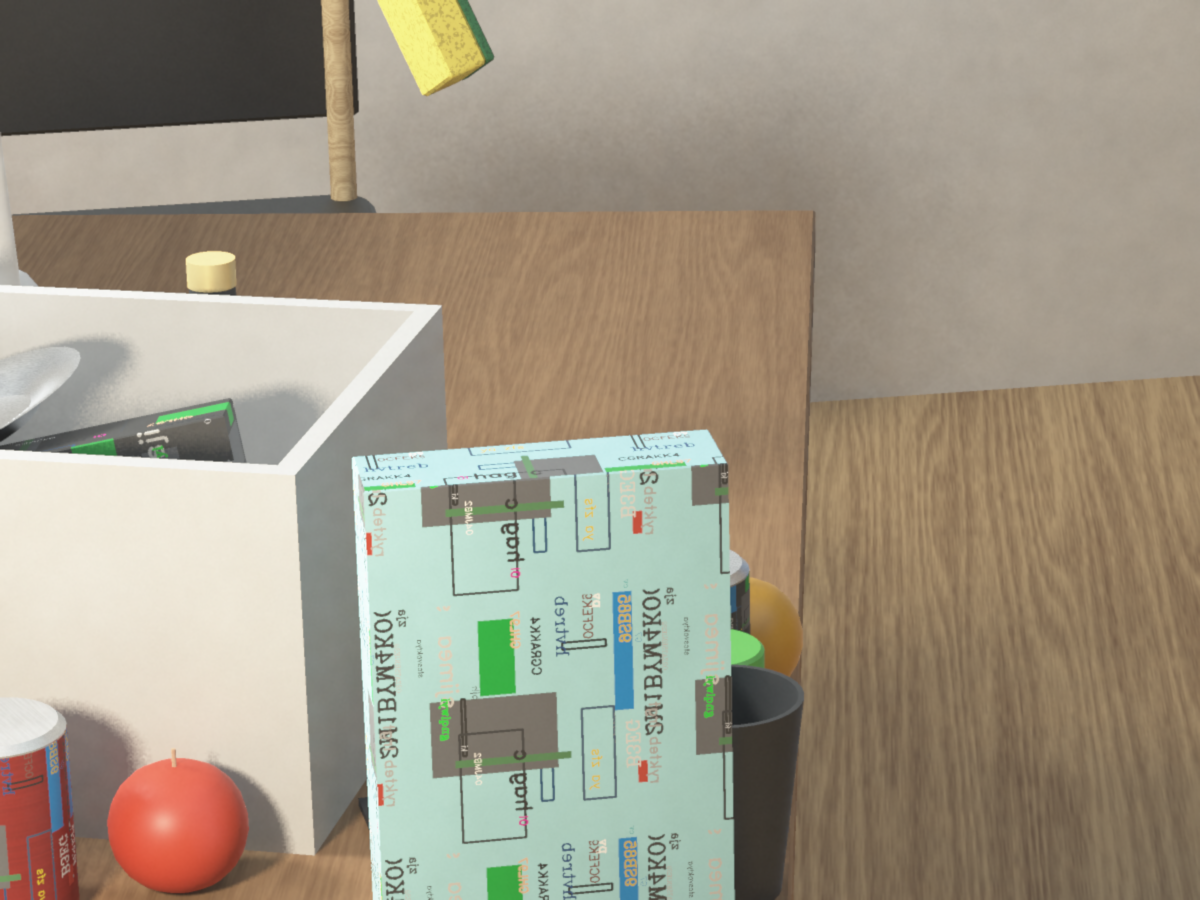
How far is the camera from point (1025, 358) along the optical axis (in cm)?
500.7

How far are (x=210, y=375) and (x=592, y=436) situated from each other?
0.47m

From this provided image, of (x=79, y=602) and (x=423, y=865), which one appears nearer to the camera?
(x=423, y=865)

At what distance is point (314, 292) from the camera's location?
10.368 ft

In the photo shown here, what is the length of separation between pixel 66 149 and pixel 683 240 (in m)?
1.64

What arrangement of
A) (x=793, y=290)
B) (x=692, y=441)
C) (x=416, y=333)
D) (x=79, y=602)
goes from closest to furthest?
1. (x=692, y=441)
2. (x=79, y=602)
3. (x=416, y=333)
4. (x=793, y=290)

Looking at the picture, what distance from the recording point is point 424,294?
3148mm

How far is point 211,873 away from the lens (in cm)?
211.9

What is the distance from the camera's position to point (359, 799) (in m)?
2.24

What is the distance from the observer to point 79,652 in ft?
7.13

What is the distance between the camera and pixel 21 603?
7.121 feet

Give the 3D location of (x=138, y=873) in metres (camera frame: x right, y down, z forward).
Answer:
(-0.244, 0.224, 2.118)

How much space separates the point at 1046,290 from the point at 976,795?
1247 millimetres

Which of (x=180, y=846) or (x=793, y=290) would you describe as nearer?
(x=180, y=846)

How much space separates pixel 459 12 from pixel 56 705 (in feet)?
1.87

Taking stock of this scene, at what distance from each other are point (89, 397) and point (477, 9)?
7.798 feet

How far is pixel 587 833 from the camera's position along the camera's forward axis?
2.00m

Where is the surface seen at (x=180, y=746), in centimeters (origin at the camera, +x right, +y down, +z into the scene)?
(-22.8, 16.1, 217.8)

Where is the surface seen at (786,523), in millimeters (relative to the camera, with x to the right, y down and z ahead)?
(123, 49, 2648)

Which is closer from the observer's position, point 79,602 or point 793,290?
point 79,602

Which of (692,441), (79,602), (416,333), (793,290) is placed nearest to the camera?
(692,441)

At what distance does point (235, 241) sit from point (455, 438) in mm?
541

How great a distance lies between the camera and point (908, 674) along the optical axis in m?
4.16
